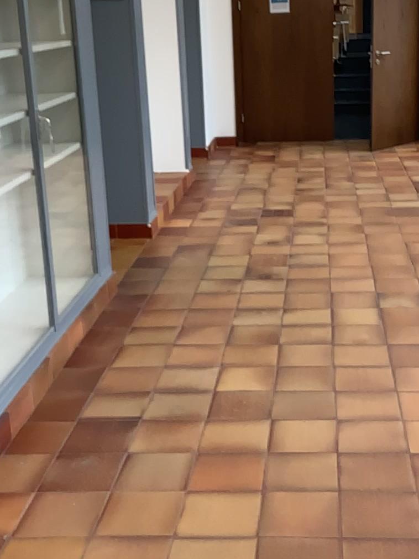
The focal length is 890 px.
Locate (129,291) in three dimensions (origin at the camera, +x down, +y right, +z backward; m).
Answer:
(0.06, -0.43, -4.83)

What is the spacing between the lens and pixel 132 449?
125 inches

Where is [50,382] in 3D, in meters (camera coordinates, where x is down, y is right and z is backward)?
(0.42, -0.65, -3.74)

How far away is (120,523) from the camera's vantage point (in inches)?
108

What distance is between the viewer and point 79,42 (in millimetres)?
4557

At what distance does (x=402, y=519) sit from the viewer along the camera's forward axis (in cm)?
267

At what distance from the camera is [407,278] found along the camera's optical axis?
4.77 m

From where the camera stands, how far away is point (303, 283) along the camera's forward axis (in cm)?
482

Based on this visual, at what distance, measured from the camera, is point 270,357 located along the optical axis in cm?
390

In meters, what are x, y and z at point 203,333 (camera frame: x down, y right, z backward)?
(0.25, -0.03, -4.22)

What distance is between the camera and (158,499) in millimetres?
2863

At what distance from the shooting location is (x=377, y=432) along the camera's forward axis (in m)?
3.19
